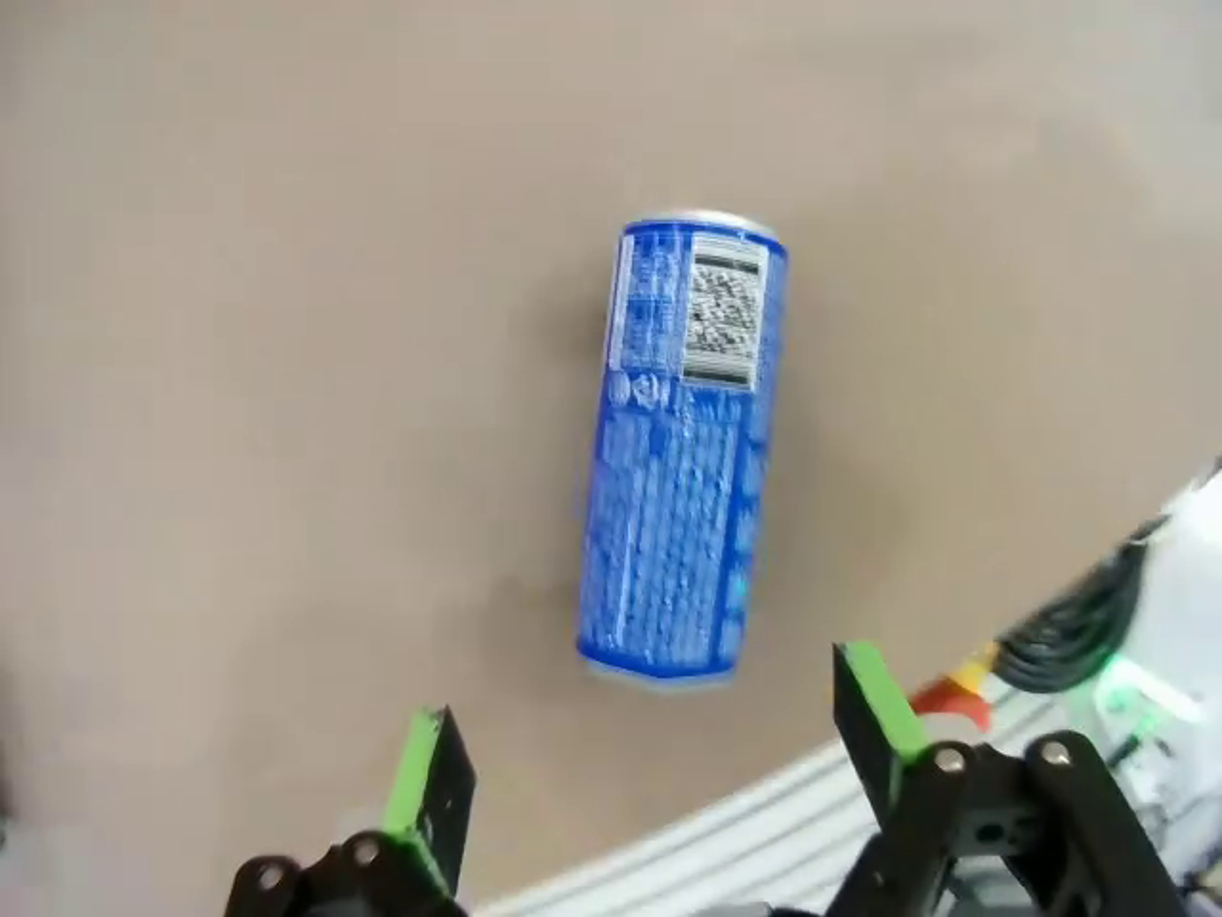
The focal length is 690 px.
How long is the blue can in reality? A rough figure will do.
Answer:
Approx. 13 centimetres
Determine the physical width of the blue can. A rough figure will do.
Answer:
Approx. 5 centimetres
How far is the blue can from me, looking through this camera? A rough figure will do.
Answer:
Approx. 19 centimetres
